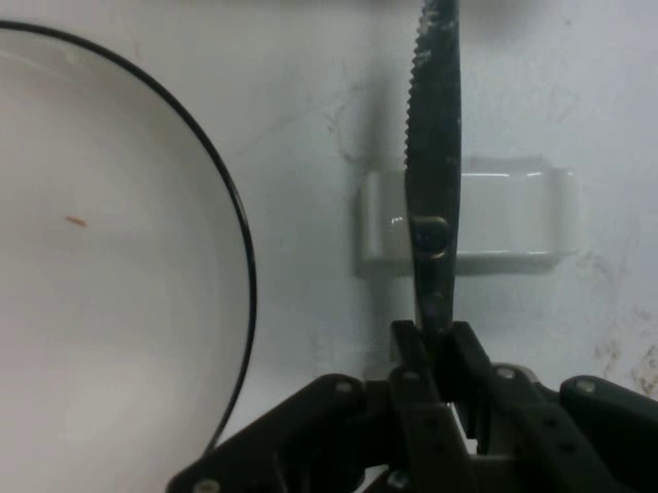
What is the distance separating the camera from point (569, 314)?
0.21 metres

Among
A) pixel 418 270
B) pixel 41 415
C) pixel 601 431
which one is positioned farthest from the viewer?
pixel 41 415

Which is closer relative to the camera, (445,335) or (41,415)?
(445,335)

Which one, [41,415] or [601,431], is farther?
[41,415]

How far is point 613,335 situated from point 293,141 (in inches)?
5.09

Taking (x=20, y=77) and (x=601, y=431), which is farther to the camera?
(x=20, y=77)

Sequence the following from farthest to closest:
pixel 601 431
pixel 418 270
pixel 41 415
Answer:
pixel 41 415 > pixel 418 270 > pixel 601 431

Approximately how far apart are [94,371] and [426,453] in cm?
14.6

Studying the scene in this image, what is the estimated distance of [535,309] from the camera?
0.707 feet

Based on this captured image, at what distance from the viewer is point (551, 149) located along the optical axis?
0.722 feet

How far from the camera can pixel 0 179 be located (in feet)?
0.71

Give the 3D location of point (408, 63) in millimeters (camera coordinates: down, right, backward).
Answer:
(-65, 28, -223)

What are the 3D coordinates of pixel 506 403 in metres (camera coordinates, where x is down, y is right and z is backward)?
(0.031, 0.035, -0.123)

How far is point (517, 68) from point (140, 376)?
6.69 inches

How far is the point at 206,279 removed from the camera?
0.703 feet

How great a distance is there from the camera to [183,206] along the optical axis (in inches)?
8.50

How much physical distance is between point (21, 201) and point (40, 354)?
5.3cm

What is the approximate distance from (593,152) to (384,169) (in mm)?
74

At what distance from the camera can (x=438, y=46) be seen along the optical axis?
15.8 cm

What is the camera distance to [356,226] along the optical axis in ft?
0.71

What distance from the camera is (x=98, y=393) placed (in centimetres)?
21.1

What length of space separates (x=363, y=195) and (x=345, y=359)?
0.187ft

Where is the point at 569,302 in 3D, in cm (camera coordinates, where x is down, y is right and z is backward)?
(2.0, 8.2, -21.6)
